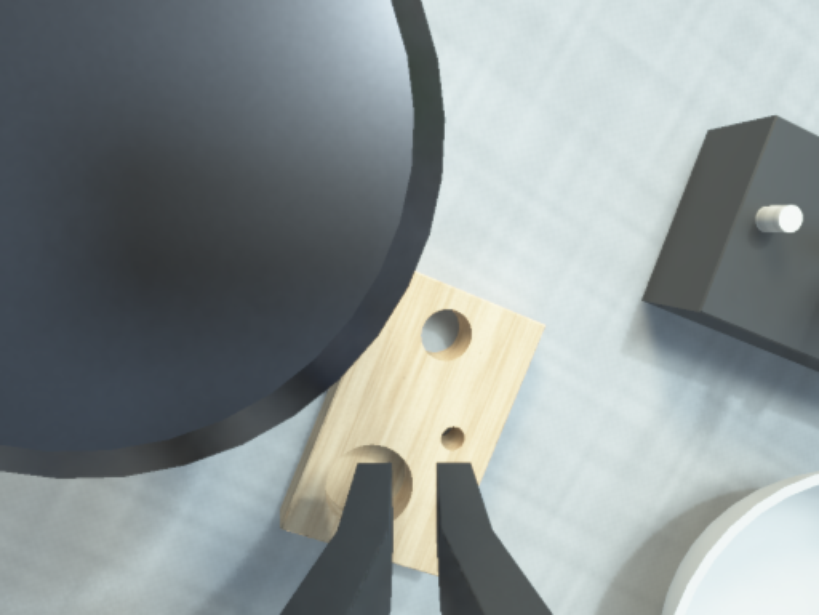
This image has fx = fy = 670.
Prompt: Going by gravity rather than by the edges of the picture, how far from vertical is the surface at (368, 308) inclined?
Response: 46 degrees.

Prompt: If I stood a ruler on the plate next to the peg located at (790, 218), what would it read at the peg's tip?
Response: 8 mm.

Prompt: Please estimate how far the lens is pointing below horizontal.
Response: 77 degrees.

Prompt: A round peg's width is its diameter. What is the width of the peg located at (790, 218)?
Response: 7 mm.

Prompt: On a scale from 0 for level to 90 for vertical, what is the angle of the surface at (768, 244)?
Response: 0 degrees.

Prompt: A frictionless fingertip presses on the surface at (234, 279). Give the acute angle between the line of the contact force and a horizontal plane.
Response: 90 degrees.

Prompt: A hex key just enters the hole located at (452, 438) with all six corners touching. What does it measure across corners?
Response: 7 mm.

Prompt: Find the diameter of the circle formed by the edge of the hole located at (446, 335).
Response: 14 mm.

